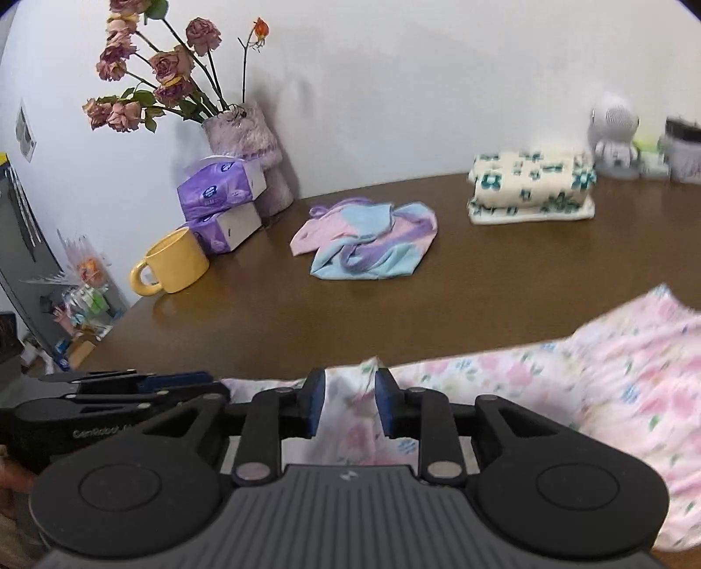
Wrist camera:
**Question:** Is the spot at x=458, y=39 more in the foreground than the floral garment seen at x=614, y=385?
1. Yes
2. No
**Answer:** 2

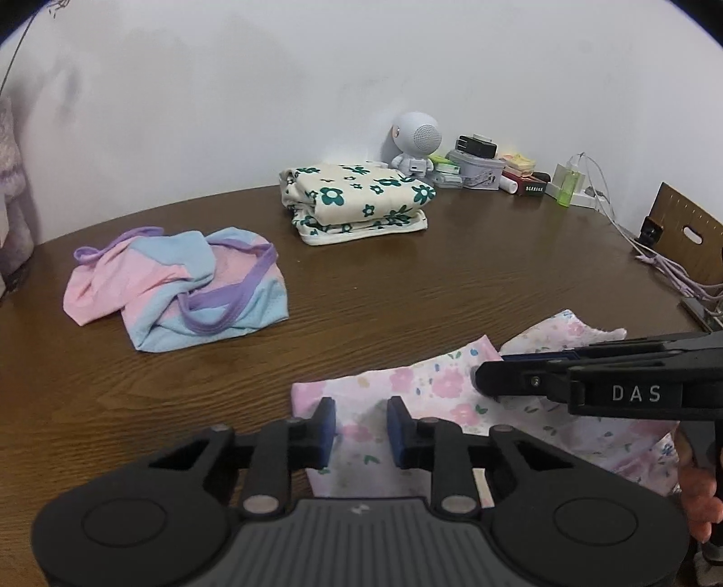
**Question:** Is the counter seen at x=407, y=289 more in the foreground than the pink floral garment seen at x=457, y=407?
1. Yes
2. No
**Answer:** 2

